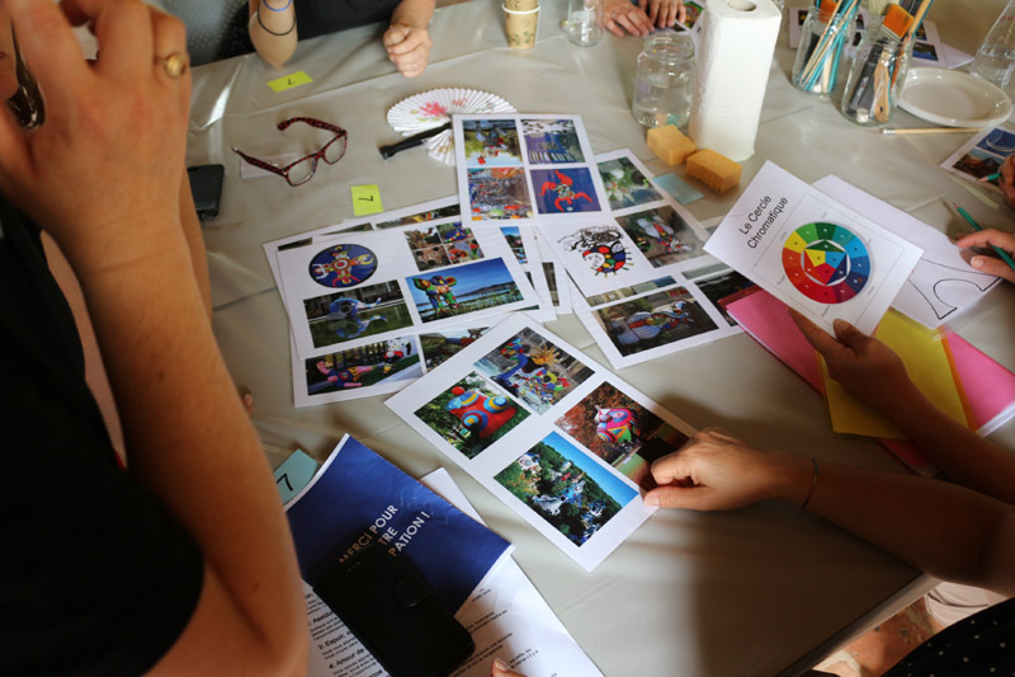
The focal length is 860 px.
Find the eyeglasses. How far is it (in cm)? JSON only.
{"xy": [310, 160], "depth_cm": 121.3}
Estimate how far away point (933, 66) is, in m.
1.385
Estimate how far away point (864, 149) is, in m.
1.240
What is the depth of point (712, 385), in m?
0.933
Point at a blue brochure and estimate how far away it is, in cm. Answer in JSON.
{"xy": [388, 520], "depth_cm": 81.1}
